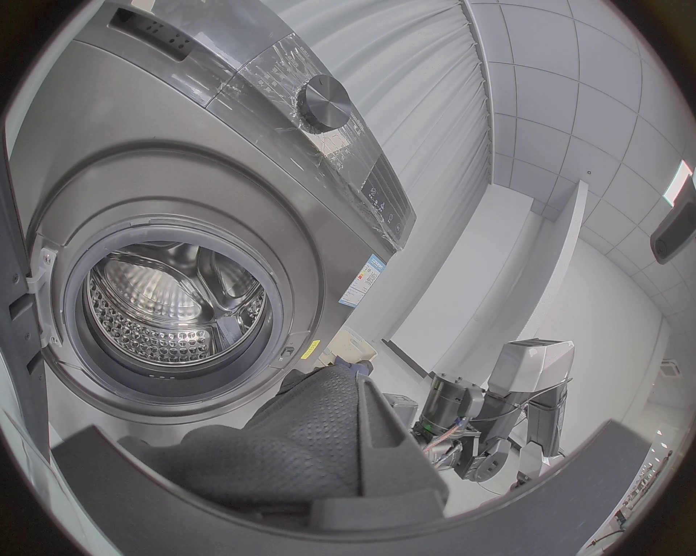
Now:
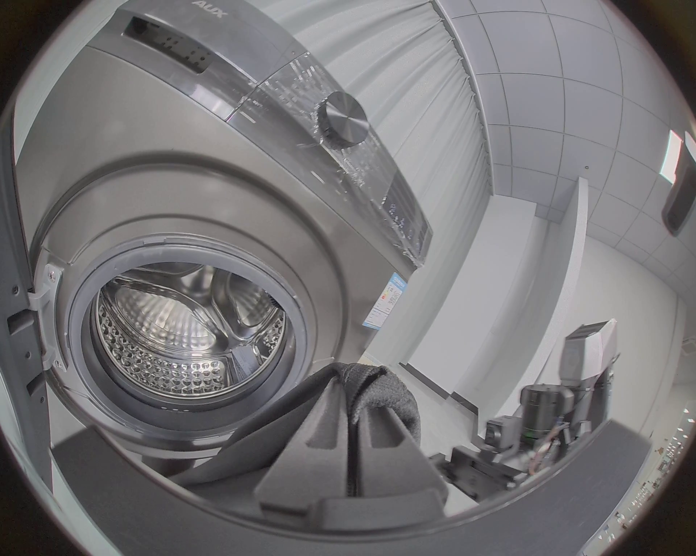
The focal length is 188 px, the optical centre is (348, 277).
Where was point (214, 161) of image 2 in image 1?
[194, 147]
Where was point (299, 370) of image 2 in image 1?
[276, 341]
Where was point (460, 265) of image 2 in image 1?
[449, 249]
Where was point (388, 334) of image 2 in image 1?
[373, 310]
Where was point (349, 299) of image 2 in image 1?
[326, 277]
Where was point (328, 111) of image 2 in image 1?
[309, 95]
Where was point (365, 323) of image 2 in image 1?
[342, 300]
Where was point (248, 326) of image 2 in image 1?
[233, 297]
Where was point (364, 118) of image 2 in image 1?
[347, 102]
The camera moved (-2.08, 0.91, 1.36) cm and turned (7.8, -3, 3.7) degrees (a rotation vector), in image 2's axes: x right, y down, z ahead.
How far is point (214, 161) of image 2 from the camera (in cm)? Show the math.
Match in image 1: (194, 147)
Lens distortion: too large to triangulate
Depth by eye: about 11.9 cm
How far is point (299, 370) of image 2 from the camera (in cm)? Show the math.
Match in image 1: (276, 341)
Lens distortion: too large to triangulate
Depth by eye: about 27.5 cm
